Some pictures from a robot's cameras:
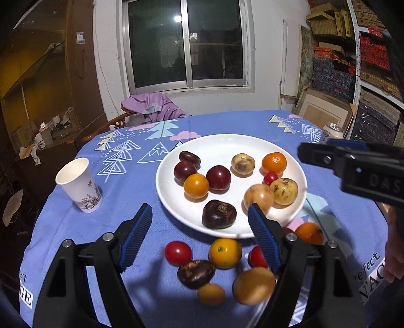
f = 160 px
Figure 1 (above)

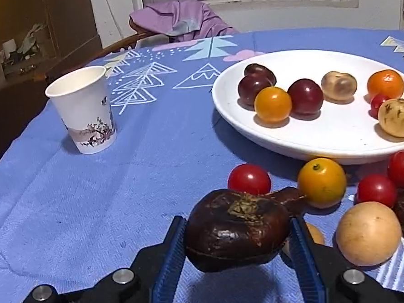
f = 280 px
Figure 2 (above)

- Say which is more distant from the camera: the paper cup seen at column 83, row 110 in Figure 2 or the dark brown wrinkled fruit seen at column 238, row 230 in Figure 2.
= paper cup
